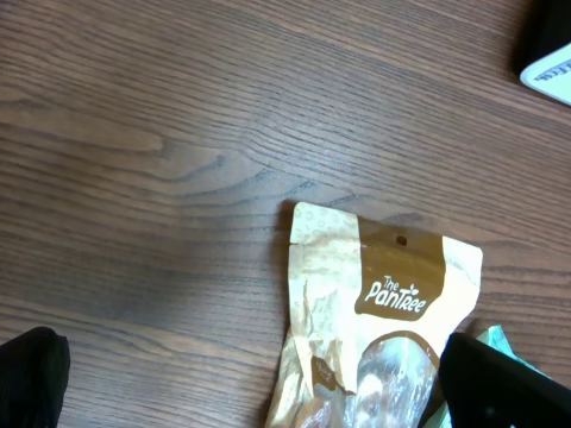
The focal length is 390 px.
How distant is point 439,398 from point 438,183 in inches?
6.08

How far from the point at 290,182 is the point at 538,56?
0.592 ft

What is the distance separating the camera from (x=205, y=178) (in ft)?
0.807

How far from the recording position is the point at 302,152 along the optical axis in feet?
0.851

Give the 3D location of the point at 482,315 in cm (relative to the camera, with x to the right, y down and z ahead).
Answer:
(14.8, 7.7, 30.5)

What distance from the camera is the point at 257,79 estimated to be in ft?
0.812

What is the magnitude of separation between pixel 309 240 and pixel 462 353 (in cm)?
15.0

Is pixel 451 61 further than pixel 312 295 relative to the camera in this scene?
Yes

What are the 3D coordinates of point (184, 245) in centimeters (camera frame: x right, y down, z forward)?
(-6.6, 2.1, 24.7)

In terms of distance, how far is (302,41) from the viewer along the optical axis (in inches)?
9.91

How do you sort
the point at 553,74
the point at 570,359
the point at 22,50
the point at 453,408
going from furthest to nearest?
the point at 570,359
the point at 553,74
the point at 22,50
the point at 453,408

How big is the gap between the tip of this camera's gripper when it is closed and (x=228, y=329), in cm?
17.4

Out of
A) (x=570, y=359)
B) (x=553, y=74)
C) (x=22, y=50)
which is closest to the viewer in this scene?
(x=22, y=50)

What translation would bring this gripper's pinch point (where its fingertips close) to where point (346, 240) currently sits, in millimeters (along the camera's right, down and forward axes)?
(47, -17, 148)

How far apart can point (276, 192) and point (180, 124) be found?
0.076m

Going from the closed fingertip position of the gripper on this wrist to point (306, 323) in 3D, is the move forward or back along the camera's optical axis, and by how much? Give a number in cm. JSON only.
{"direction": "forward", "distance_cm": 14.1}

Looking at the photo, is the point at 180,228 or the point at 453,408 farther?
the point at 180,228

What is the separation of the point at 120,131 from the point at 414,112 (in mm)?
196

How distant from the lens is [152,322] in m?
0.248

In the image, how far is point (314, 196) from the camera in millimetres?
264

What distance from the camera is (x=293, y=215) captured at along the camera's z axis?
26.2 cm

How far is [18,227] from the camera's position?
0.222 metres

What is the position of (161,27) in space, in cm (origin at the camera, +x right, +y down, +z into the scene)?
(-7.6, -11.4, 23.0)

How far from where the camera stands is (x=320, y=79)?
0.843ft

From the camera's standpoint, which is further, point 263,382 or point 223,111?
point 263,382

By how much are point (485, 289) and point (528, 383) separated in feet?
0.838

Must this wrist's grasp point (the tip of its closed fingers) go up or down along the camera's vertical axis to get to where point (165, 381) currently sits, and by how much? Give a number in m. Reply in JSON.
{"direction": "down", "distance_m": 0.079}
